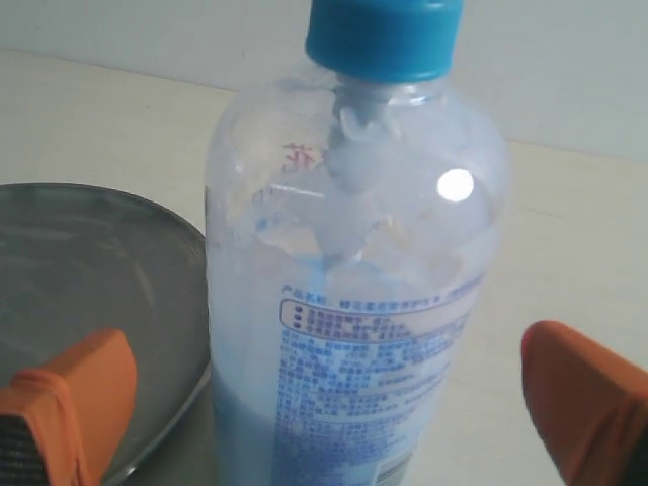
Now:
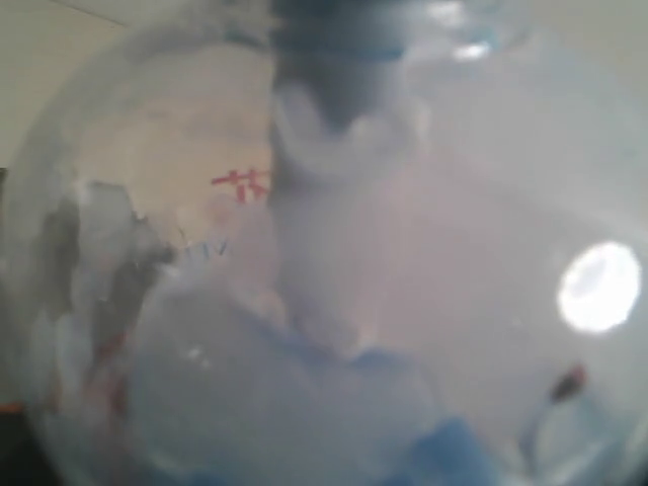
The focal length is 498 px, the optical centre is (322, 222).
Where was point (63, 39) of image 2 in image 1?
[85, 87]
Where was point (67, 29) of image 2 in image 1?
[87, 79]
